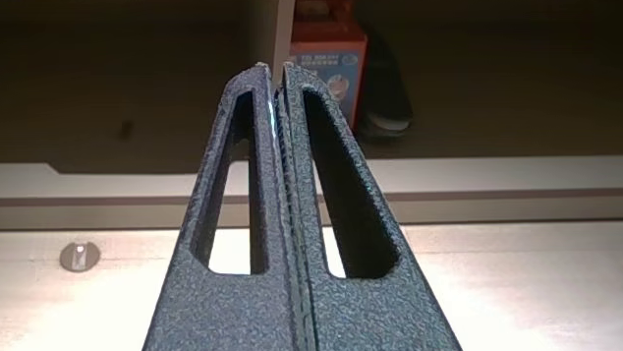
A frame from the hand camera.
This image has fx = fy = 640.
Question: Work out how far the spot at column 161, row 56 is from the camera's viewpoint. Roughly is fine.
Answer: Approx. 1.18 m.

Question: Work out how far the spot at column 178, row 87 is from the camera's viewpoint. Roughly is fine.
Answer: Approx. 1.12 m.

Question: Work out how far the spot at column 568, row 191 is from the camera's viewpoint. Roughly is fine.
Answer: Approx. 1.05 m.

